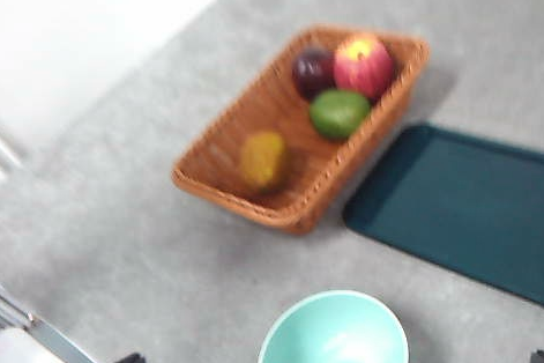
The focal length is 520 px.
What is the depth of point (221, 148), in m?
0.615
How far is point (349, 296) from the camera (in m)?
0.435
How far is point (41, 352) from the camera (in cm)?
55.6
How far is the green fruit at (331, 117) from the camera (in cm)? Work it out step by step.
Real span ≈ 5.9 cm
Opposite edges: (319, 132), (354, 92)
Span in pixels = √((354 − 319)² + (132 − 92)²) = 53 px
Distance from the camera = focal length × real span / span in pixels = 520 × 5.9 / 53 = 57.9 cm
